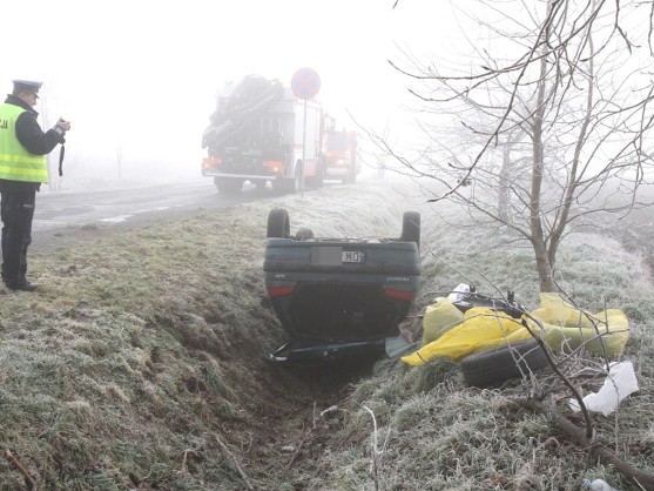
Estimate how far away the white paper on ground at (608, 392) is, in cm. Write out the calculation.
Edge pixels: (574, 411), (630, 361)
Actual size ≈ 39.5 cm
Size in the image = √((630 - 574)² + (411 - 361)²) = 75 px
Focal length ≈ 610 px
Distance = focal length × actual size / size in the image = 610 × 39.5 / 75 = 321.3 cm
